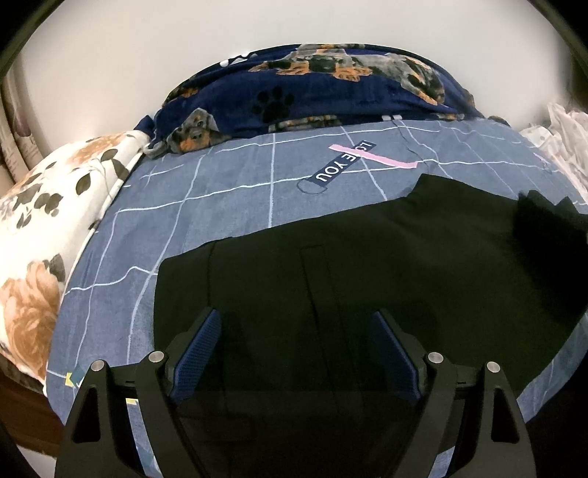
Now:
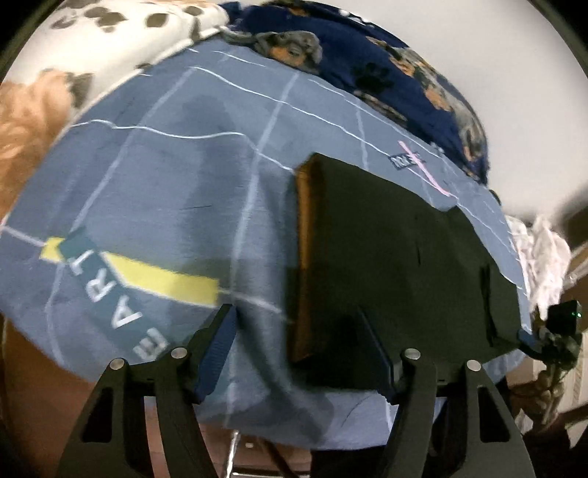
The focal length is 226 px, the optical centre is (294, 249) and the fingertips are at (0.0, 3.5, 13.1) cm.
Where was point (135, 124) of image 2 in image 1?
[92, 283]
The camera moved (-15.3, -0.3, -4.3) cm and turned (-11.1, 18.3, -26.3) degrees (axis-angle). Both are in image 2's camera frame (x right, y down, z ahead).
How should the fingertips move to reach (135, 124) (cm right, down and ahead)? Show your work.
In image 1: (92, 283)
Lens distortion: too large to triangulate
Depth by eye ≈ 14.8 cm
Right of the camera ≈ -14.9 cm
Down from the camera ≈ -11.6 cm
From the fingertips = (right, down, depth) − fingertips = (-14.9, -11.6, 14.8) − (0.0, 3.5, 13.1) = (-14.9, -15.1, 1.7) cm
If I closed now, would that point be between the fingertips? no
